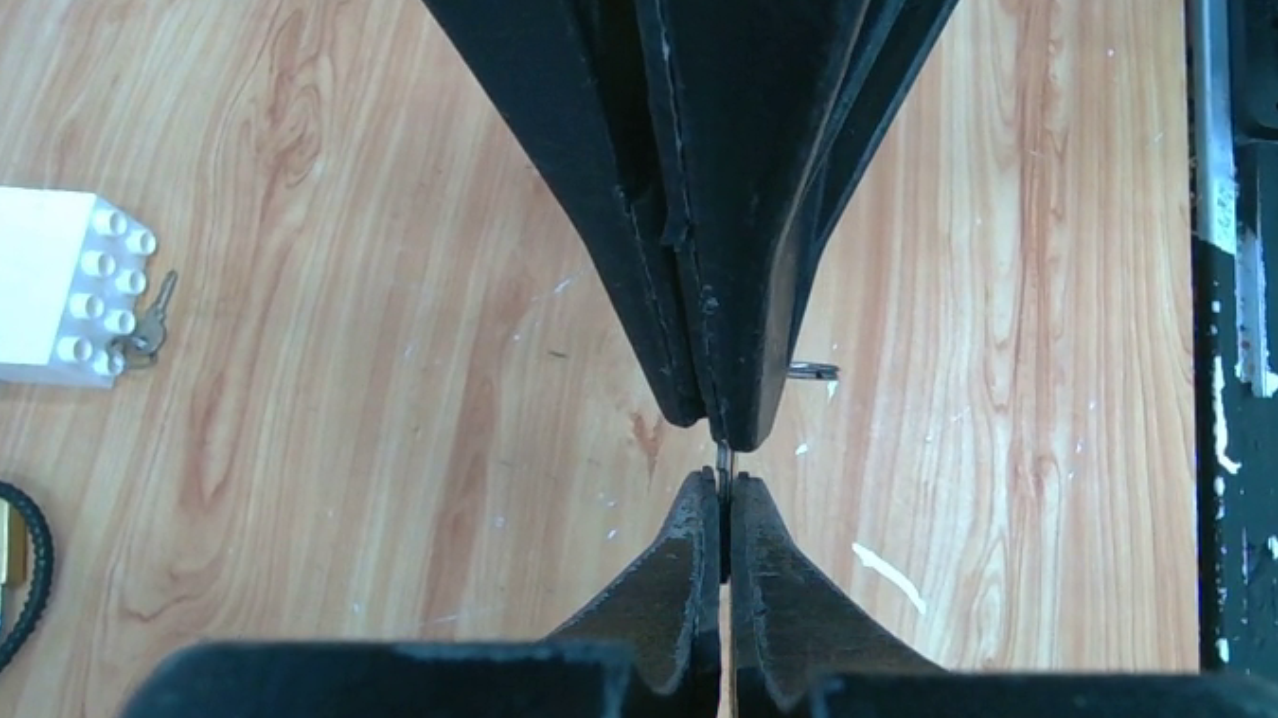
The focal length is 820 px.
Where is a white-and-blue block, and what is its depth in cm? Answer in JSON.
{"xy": [33, 254], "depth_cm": 28.0}
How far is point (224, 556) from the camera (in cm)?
28.7
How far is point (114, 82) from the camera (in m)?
0.333
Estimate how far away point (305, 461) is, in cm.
29.6
